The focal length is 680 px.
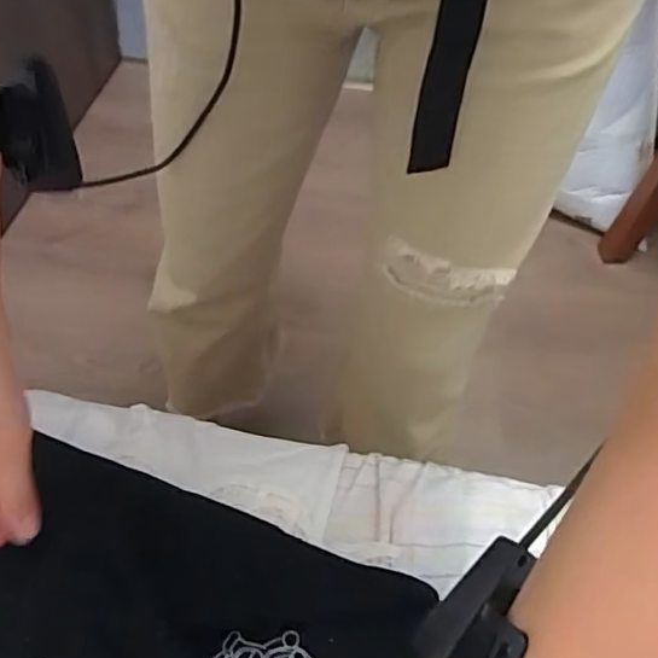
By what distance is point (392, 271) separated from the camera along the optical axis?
0.586m

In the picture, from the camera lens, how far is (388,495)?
0.503 m

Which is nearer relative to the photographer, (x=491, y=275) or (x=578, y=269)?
(x=491, y=275)

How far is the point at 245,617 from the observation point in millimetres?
408

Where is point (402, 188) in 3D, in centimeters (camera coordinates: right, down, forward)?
(5.5, -10.8, 54.9)

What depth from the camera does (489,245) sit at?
0.542 m

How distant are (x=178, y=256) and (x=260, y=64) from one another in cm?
25.4

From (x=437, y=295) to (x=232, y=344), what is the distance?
1.137ft

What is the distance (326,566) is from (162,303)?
0.414 meters

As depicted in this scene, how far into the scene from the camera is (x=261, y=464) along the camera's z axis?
50.8 cm

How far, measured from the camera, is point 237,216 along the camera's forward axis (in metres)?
0.630

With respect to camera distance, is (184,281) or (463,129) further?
(184,281)

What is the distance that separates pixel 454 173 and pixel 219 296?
12.44 inches

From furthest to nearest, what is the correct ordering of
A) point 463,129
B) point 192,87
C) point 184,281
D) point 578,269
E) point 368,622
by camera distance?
point 578,269 > point 184,281 > point 192,87 > point 463,129 > point 368,622

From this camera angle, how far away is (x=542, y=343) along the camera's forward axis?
4.362ft

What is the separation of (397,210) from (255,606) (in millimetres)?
320

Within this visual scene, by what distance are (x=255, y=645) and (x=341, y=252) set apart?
0.942 meters

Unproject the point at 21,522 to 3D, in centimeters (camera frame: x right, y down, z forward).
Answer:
(-17.3, 10.8, 35.9)

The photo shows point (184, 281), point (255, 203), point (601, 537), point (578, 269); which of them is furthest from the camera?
point (578, 269)

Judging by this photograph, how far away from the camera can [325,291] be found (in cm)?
126.8

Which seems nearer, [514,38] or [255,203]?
[514,38]

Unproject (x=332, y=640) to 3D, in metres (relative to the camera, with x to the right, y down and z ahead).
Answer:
(0.001, 0.191, 0.409)

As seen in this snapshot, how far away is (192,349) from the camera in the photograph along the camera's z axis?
811mm
